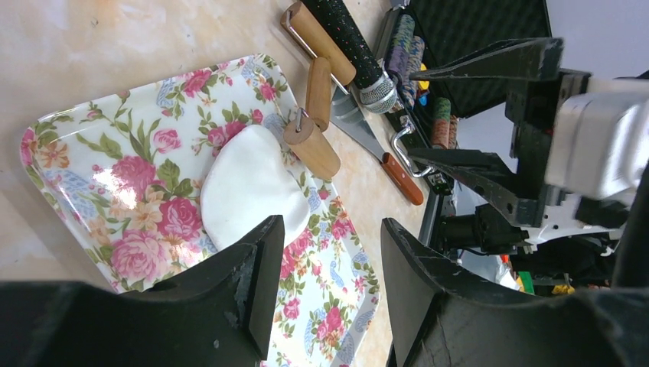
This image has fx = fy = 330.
By my estimate, the tray @ x=153, y=191 is 0.21 m from the camera.
The spot at x=248, y=191 has a depth from the camera of 0.26 m.
Comparing the spot at x=194, y=81 with the spot at x=567, y=123, the nearer to the camera is the spot at x=567, y=123.
The vector from the tray @ x=153, y=191 to the spot at x=567, y=123 has a length of 0.23 m.
A string stretched from the spot at x=498, y=24 to the dumpling wrapper @ x=249, y=187 would measure 0.58 m.
The range from the camera to the dumpling wrapper @ x=249, y=187 is 0.26 m.
The spot at x=498, y=24 appears at a camera distance of 0.59 m.
